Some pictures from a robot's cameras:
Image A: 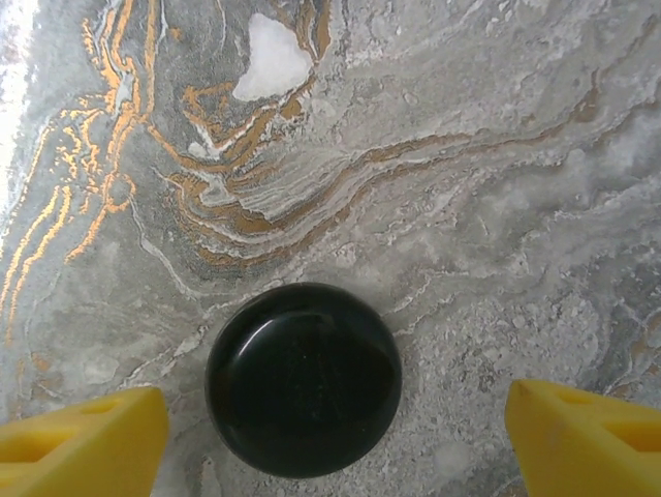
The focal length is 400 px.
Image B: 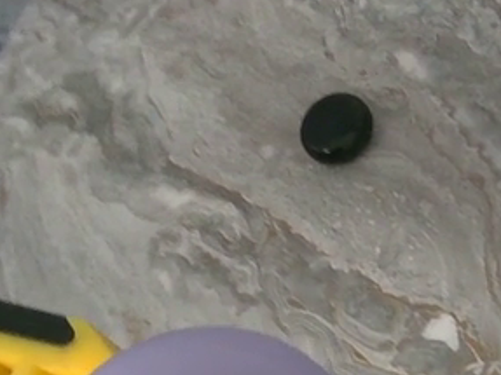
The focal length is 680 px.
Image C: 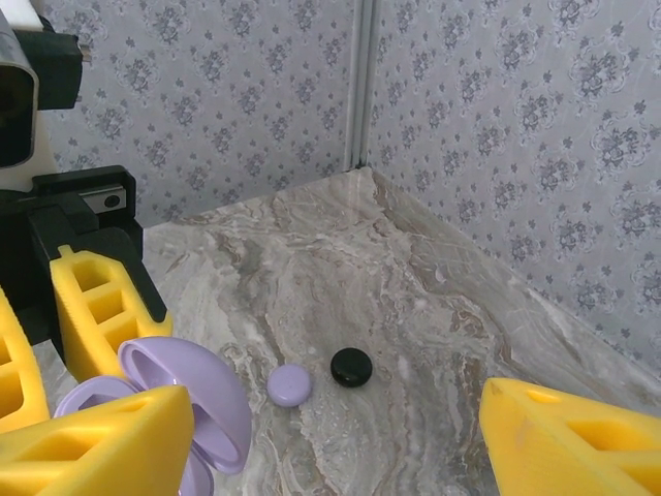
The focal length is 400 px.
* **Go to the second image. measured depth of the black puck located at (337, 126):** 0.438 m
